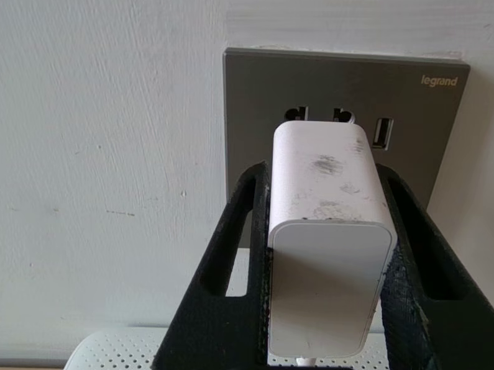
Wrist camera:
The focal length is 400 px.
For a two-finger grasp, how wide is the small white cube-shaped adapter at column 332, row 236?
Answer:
1.1 in
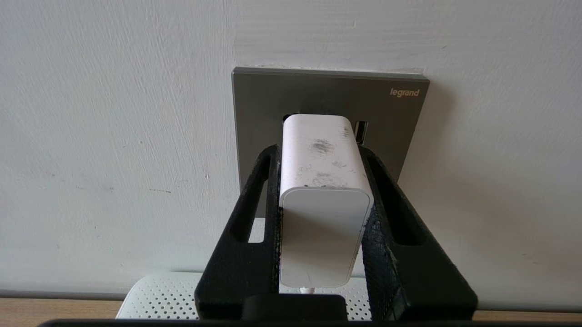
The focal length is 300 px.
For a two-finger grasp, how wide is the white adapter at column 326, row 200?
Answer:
1.2 in
